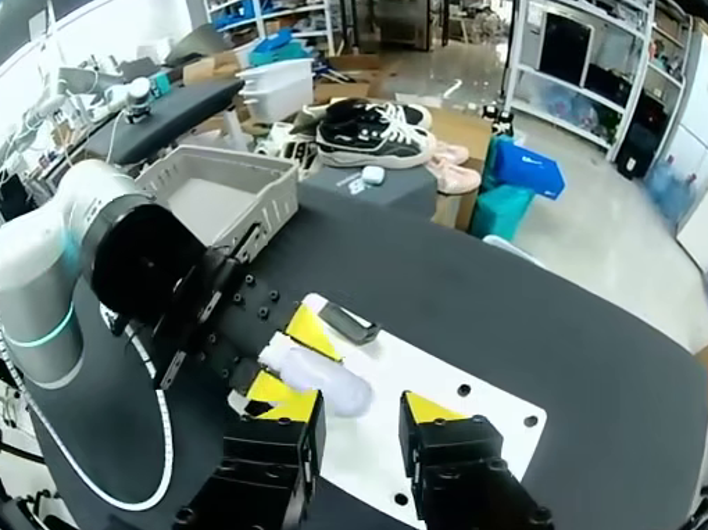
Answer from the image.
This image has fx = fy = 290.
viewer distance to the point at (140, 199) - 5.2 in
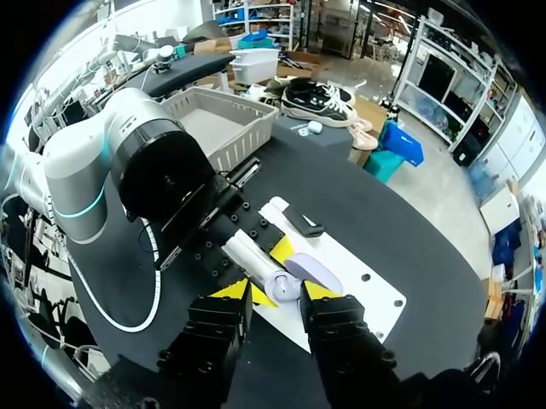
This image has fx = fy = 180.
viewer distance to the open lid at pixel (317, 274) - 4.3 in
